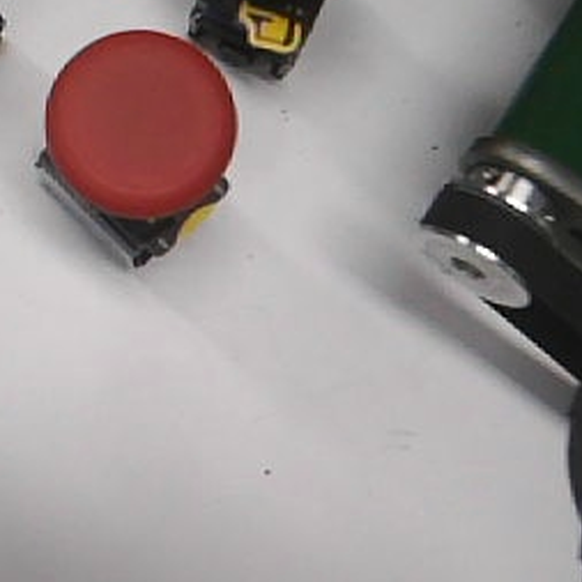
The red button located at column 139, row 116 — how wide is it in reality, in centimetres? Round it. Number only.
4

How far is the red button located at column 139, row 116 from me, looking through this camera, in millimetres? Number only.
222

